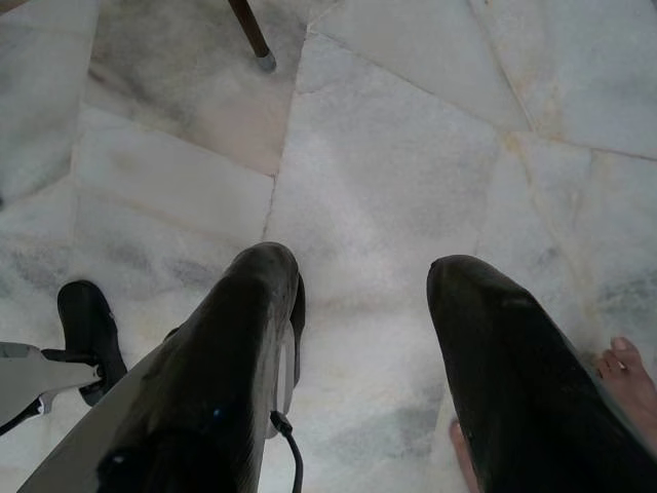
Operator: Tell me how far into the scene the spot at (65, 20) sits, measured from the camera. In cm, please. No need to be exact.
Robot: Close to 61cm.
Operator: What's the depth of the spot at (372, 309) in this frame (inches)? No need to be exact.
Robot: 25in from the camera.
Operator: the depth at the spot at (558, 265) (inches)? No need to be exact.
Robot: I'd estimate 25in.
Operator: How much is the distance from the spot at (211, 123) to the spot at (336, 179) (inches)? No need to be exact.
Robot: 8in
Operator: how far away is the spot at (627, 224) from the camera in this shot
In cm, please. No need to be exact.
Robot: Roughly 65cm.
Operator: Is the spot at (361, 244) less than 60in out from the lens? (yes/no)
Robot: Yes
